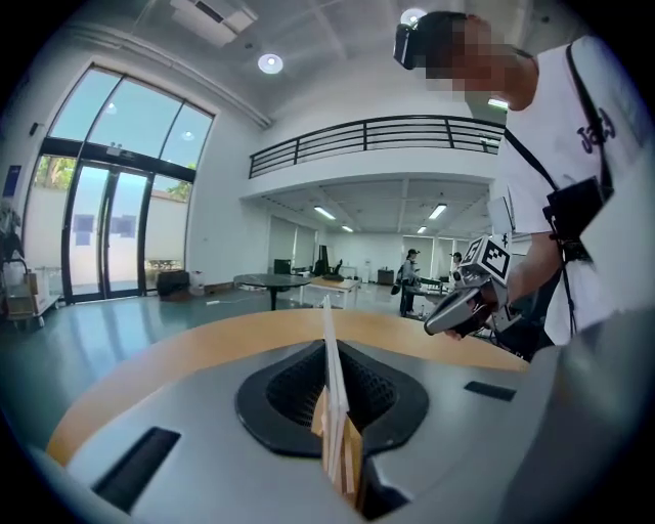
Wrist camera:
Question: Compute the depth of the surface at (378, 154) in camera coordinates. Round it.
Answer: 2.0 m

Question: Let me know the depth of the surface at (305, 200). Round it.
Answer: 4.1 m

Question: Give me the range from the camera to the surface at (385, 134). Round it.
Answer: 2.1 m

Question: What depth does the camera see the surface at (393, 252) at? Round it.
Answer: 5.2 m

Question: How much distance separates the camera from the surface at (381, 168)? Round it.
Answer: 2.1 m

